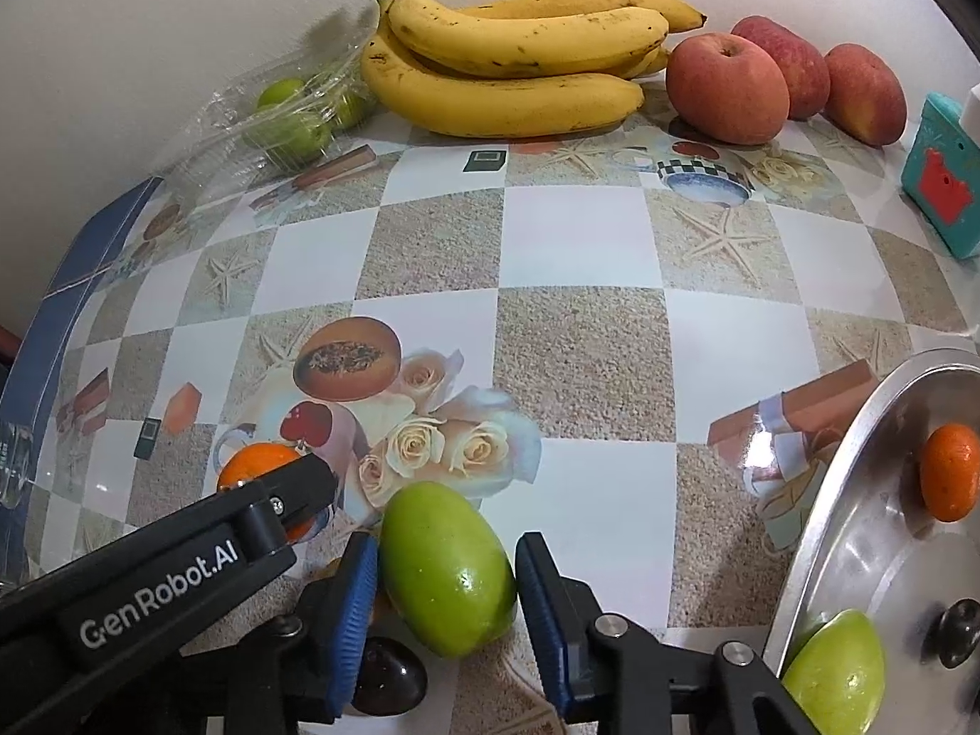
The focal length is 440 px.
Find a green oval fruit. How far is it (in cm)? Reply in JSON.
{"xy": [448, 570], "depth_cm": 10.8}
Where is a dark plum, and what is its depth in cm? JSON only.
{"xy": [388, 677], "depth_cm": 11.6}
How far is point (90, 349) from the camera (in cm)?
26.1
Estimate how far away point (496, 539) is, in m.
0.119
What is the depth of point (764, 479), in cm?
11.7
